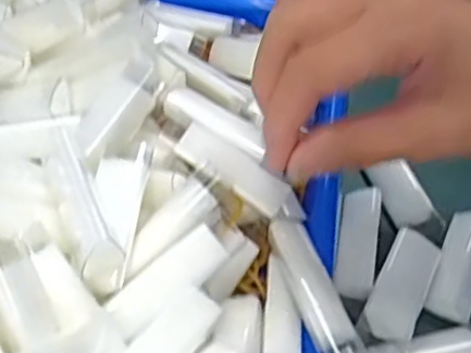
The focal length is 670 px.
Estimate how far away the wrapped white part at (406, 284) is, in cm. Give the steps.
Edges: (420, 234), (381, 339)
Real size ≈ 5.3 cm
Size in the image = √((420 - 381)² + (339 - 234)²) = 112 px
Depth = focal length × real size / size in the image = 670 × 5.3 / 112 = 31.7 cm
